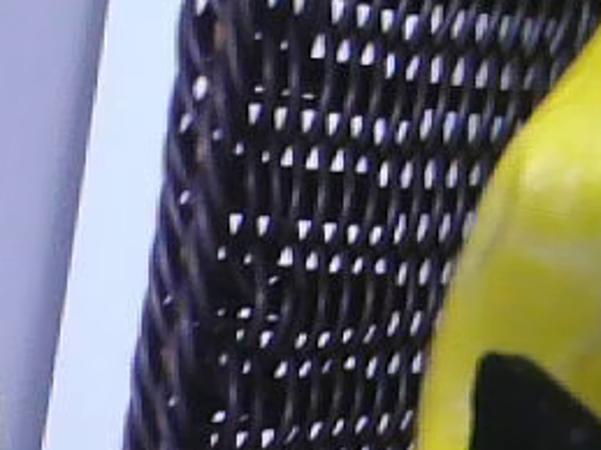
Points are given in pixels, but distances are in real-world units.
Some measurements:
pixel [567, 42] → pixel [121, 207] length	0.152 meters.
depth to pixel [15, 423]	0.363 meters.
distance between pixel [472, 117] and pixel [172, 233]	0.072 meters.
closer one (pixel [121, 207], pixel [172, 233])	Pixel [172, 233].
